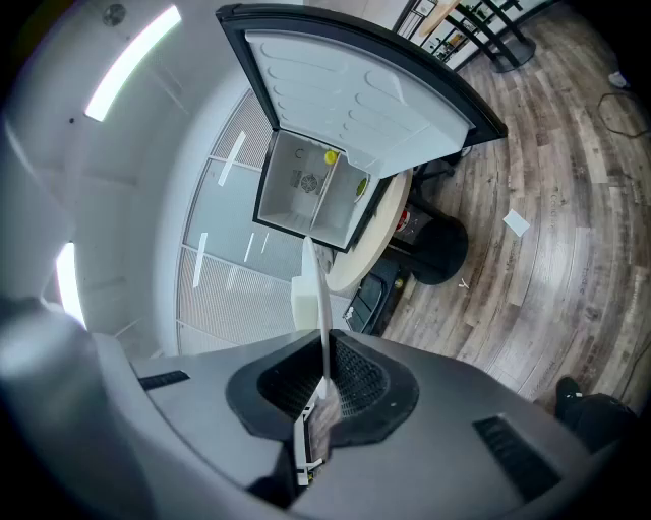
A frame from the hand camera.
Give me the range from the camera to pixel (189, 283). 1.60 meters.
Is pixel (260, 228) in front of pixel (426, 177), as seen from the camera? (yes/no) No.
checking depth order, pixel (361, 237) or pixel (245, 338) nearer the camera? Pixel (361, 237).
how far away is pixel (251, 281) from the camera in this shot 1.66 meters.
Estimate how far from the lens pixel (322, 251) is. 1.01 meters.
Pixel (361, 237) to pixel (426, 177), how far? 1.15 meters.
